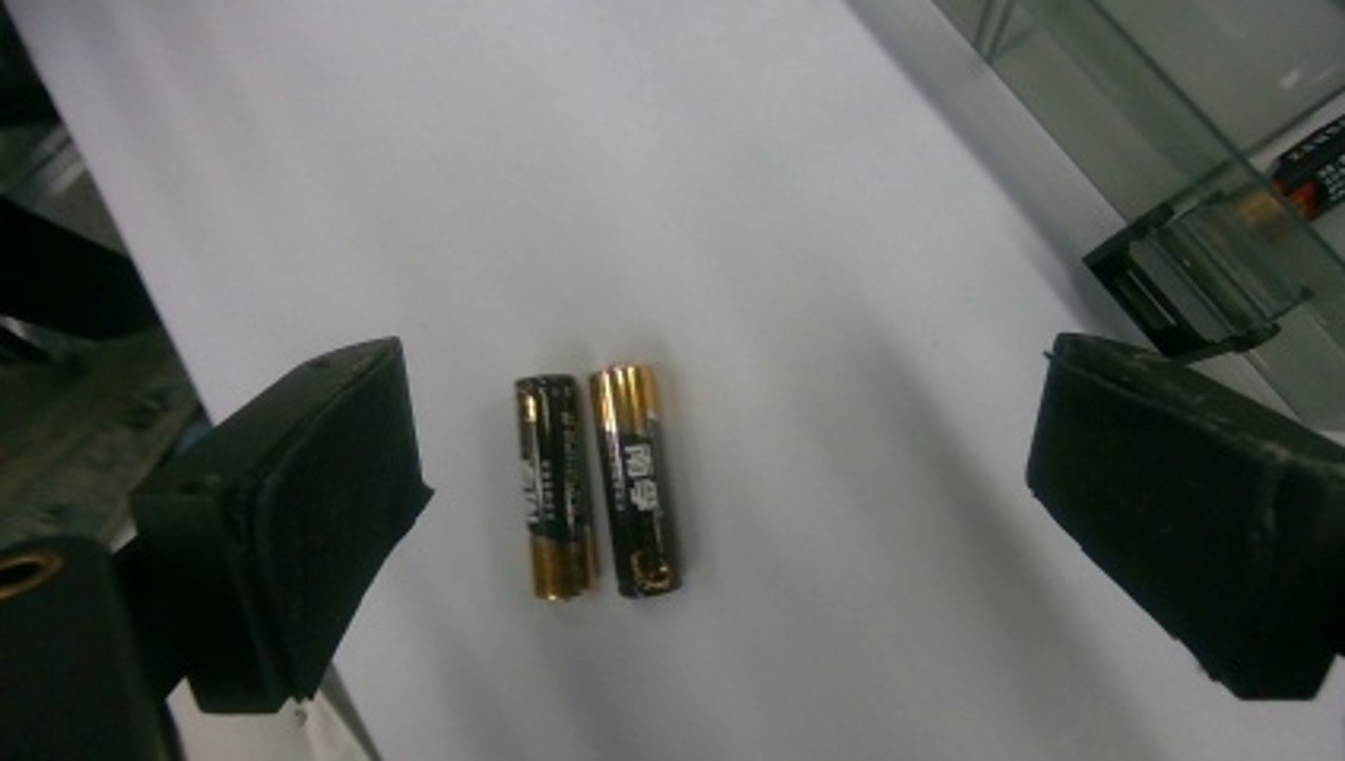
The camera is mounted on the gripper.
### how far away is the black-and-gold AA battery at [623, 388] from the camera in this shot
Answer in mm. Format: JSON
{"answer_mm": 149}

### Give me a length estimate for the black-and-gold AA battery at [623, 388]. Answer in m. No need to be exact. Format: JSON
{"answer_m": 0.05}

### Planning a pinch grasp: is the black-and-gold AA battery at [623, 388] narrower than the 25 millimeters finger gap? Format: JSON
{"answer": true}

